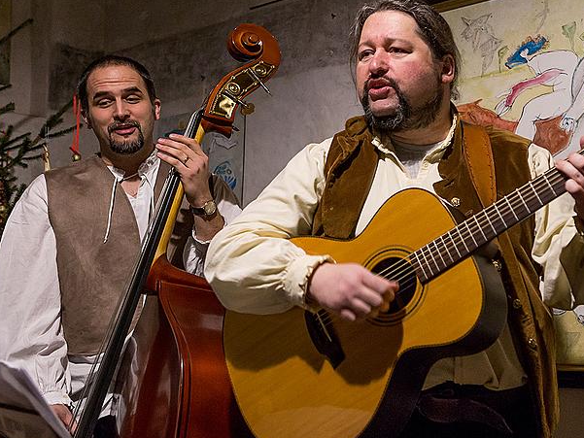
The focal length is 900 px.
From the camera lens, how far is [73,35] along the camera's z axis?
499cm

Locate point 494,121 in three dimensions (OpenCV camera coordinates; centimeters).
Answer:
(68, -33, 297)

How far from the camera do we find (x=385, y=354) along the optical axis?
6.67 feet

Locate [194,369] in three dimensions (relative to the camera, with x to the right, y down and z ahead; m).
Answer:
(-0.25, 0.40, 2.38)

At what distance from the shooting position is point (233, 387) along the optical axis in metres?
2.29

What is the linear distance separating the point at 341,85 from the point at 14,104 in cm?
186

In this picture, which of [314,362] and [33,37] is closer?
[314,362]

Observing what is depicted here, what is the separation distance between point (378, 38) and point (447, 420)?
38.8 inches

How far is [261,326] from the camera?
229cm

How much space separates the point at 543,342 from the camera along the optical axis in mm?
2065

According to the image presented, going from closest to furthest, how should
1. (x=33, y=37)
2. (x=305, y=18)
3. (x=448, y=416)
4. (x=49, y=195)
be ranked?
(x=448, y=416)
(x=49, y=195)
(x=305, y=18)
(x=33, y=37)

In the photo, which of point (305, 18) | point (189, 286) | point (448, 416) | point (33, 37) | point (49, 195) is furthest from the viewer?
point (33, 37)

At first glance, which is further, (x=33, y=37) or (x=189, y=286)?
(x=33, y=37)

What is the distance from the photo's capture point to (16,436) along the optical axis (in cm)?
165

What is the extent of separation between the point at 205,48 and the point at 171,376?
219 centimetres

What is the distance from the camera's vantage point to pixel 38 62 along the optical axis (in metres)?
5.01

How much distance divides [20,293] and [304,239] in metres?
1.13

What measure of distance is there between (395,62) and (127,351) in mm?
1191

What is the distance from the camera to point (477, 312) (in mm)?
1888

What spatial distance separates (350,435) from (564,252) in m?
0.64

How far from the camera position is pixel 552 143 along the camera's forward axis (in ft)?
9.17

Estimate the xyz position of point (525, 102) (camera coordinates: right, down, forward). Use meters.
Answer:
(0.76, -0.38, 2.88)

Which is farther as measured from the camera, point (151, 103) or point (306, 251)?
point (151, 103)
